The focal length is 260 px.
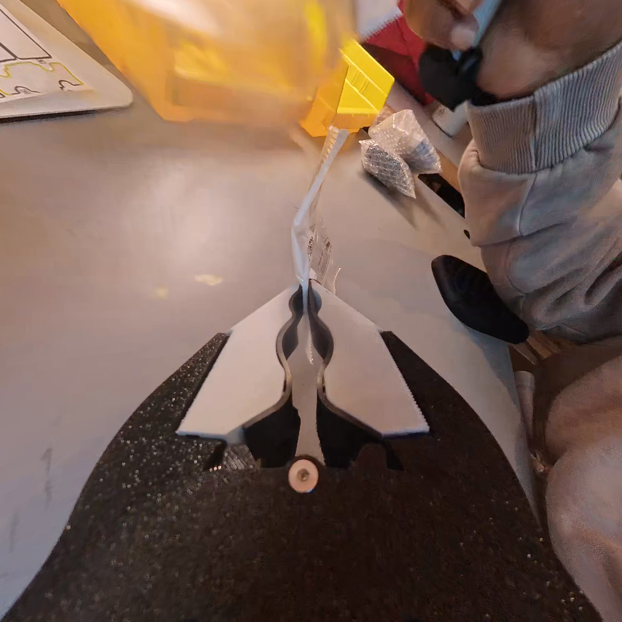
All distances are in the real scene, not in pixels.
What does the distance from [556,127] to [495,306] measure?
0.249 metres

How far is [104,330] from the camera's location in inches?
5.59

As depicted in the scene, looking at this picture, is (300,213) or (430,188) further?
(430,188)

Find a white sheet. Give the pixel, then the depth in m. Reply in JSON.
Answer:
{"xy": [50, 84], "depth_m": 0.199}

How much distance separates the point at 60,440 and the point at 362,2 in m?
0.256

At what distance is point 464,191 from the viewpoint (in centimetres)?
27.4

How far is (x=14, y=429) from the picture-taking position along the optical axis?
4.26 inches

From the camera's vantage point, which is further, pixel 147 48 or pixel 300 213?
pixel 147 48

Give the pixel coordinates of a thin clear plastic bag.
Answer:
(311, 232)

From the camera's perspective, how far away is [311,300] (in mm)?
123

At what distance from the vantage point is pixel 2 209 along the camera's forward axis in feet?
0.485

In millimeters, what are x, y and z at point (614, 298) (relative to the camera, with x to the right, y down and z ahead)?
(342, -14, 294)

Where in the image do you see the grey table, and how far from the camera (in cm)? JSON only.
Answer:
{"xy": [134, 252], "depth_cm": 17.4}

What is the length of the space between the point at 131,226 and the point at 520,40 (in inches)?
10.72

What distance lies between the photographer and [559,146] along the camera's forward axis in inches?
7.62

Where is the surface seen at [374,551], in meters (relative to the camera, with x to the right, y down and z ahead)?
(0.010, 0.039, 0.043)

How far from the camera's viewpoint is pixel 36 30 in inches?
8.94

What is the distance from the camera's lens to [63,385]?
12.3 centimetres

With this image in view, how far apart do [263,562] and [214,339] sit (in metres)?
0.066

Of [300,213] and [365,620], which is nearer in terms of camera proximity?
[365,620]
